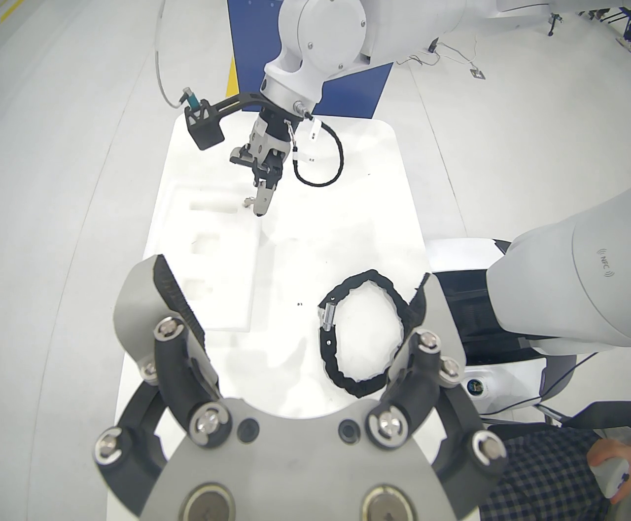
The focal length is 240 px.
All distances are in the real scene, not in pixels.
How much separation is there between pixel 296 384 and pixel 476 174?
176.3 cm

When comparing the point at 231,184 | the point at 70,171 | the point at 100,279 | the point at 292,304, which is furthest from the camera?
the point at 70,171

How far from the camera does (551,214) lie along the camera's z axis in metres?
1.436

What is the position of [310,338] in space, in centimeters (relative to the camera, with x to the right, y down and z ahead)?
(1.6, 13.3, 43.2)

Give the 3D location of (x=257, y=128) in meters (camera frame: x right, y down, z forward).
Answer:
(-0.062, -0.191, 0.326)

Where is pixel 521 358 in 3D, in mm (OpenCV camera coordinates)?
(698, 296, 705)

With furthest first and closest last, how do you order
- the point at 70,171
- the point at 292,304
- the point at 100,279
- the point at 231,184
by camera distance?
the point at 70,171 → the point at 100,279 → the point at 231,184 → the point at 292,304

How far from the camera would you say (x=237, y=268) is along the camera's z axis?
43.2 centimetres

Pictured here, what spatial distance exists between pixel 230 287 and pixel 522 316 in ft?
1.703

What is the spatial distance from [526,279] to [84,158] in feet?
6.341

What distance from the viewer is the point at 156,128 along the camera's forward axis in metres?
1.359

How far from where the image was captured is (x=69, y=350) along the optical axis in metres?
0.908

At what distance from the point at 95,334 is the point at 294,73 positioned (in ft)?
3.934

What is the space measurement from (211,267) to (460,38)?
3.317 metres

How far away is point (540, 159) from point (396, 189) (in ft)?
6.328

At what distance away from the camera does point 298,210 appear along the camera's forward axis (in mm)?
535

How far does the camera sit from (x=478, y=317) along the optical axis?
2.546ft

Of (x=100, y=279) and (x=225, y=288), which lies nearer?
(x=225, y=288)

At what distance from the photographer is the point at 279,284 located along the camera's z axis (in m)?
0.465

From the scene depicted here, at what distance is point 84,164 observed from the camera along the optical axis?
4.043 feet

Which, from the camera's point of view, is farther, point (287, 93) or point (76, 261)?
point (76, 261)

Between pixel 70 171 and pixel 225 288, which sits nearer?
pixel 225 288

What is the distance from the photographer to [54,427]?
805mm
